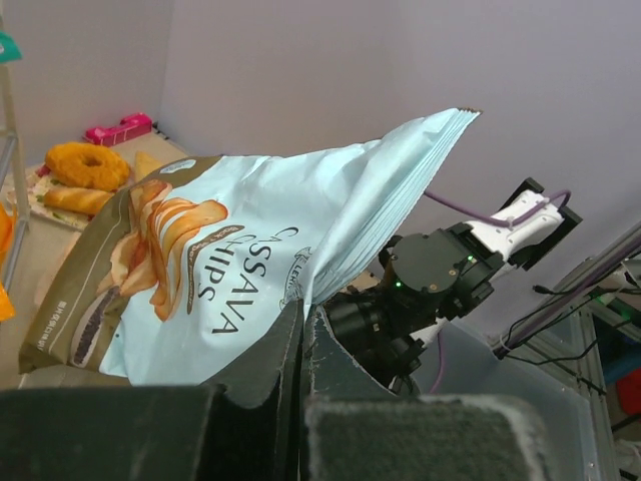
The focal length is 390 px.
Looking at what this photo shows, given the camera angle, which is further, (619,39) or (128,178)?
(128,178)

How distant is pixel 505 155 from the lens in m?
0.738

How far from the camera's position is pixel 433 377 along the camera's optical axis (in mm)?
786

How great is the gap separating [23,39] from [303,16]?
0.484 meters

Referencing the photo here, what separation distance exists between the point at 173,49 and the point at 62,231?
509 mm

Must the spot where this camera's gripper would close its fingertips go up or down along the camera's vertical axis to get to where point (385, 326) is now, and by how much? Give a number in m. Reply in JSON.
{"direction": "down", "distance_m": 0.053}

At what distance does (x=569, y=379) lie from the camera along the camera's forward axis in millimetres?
939

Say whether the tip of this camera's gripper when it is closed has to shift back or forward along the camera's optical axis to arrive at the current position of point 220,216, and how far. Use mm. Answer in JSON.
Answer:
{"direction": "forward", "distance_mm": 54}

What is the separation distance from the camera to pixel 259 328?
0.507 ft

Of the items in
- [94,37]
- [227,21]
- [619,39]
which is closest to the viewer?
[619,39]

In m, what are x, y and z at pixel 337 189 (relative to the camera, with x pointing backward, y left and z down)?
(-0.175, -0.004, -0.024)

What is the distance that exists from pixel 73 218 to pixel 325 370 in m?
0.775

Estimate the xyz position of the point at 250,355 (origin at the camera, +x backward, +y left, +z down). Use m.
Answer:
(-0.092, 0.018, 0.026)

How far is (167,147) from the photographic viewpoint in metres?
0.963

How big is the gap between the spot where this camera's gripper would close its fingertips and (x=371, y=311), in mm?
227

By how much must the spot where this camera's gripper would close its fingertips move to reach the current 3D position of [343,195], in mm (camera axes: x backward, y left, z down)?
(-24, -15, -45)

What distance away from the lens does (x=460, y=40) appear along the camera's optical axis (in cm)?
67.6

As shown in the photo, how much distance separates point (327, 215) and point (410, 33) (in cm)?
66.3

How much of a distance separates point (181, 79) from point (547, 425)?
1.143 meters

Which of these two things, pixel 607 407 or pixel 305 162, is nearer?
pixel 305 162

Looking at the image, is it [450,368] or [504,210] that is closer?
[504,210]

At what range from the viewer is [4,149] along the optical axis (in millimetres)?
524

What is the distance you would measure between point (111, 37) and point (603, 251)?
104.0 cm

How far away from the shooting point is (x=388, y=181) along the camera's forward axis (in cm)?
15.9

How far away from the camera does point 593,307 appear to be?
3.938 ft

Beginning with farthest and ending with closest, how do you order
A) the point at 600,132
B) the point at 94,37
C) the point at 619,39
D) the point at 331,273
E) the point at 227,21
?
the point at 227,21 → the point at 94,37 → the point at 600,132 → the point at 619,39 → the point at 331,273

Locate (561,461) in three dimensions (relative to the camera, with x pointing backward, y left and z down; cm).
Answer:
(-76.8, -46.7, 43.3)
